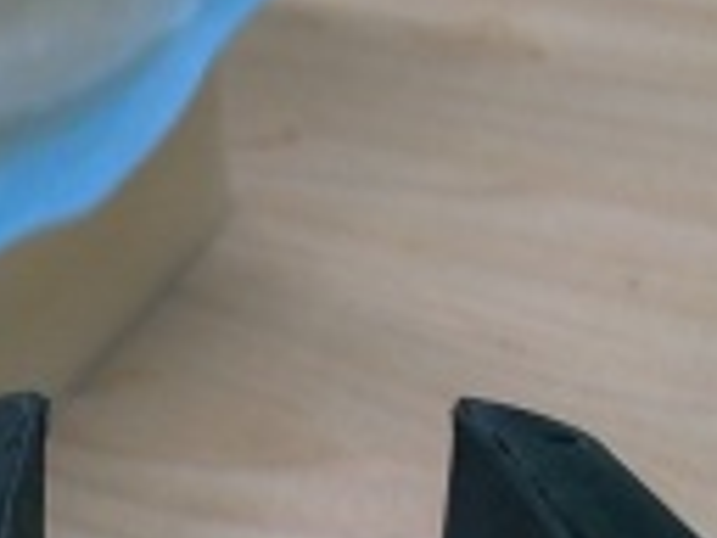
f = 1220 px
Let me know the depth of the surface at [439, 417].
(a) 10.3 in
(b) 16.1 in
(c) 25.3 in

a

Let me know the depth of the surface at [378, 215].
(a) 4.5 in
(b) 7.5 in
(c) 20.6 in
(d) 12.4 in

d

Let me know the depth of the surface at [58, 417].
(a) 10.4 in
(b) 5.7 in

a

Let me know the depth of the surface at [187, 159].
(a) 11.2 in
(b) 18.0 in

a

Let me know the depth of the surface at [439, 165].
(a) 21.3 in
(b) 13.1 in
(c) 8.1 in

b

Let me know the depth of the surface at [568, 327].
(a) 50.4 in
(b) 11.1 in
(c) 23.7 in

b

